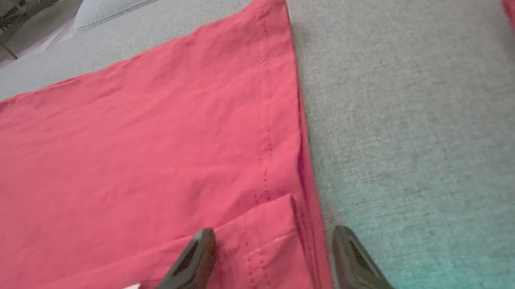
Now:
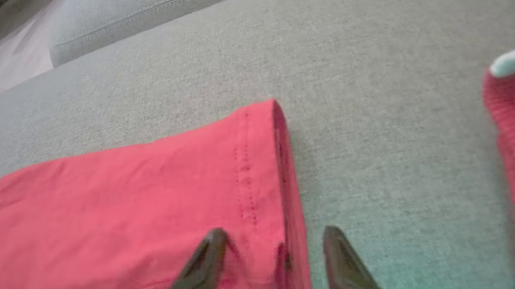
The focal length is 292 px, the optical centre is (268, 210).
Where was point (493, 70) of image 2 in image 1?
out of view
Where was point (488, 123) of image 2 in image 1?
[493, 3]
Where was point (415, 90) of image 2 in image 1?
out of view
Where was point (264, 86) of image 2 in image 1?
hidden
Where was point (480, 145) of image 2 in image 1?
[488, 18]
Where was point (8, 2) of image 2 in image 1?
[35, 16]
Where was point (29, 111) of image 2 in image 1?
[52, 57]
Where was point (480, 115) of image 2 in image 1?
out of view
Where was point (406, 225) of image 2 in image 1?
[417, 80]
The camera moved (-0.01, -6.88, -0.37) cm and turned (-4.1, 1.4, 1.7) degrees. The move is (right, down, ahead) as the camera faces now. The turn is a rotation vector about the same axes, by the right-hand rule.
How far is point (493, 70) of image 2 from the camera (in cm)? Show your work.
Same point in image 1: out of view, so can't triangulate
Estimated depth ≈ 9.8 cm
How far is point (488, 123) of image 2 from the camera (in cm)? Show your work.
Same point in image 1: (493, 3)
Lens distortion: too large to triangulate
Estimated depth ≈ 12.8 cm
